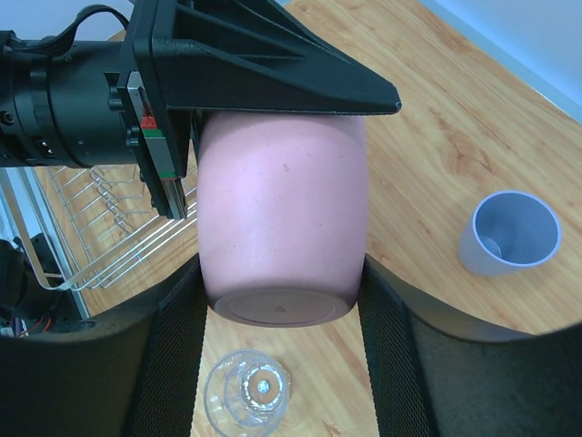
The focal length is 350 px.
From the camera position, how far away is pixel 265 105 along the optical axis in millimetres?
116

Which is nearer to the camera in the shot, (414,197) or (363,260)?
(363,260)

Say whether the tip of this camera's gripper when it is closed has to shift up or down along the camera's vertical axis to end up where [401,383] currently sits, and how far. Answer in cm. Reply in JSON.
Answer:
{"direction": "down", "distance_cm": 2.3}

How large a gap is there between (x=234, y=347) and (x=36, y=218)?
1.258 feet

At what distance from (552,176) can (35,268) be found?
70.7cm

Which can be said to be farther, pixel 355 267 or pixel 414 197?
pixel 414 197

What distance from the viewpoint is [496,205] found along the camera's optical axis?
37.1 centimetres

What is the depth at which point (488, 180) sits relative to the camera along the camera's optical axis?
46.7 cm

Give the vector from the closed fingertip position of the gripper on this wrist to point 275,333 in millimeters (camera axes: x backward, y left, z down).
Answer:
(-293, 14, 126)

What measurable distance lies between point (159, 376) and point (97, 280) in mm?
488

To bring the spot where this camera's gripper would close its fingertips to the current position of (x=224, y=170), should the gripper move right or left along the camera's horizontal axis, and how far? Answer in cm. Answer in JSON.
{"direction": "left", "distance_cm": 2.0}

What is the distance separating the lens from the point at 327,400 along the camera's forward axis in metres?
0.406

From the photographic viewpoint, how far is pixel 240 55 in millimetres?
121

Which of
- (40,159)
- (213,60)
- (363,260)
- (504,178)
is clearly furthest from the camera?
(504,178)

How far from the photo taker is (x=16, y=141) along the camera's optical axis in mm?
148

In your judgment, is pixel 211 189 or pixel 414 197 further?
pixel 414 197

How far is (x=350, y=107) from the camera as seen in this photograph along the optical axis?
11.8cm

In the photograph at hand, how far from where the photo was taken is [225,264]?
0.112 meters

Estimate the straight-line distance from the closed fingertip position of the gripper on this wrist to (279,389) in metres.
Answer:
0.327

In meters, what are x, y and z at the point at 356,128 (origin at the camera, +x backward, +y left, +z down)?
(-0.133, -0.026, -0.033)

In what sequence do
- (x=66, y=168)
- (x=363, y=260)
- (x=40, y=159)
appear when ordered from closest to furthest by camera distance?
(x=363, y=260) → (x=40, y=159) → (x=66, y=168)

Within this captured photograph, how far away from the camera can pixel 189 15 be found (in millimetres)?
113

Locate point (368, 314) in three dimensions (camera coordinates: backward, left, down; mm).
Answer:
(-127, -30, 35)

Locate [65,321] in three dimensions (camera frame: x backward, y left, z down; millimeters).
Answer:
(-481, 306, 145)

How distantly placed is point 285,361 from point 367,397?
4.07 inches

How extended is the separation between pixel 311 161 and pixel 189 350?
0.238 feet

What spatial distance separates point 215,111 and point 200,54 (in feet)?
0.092
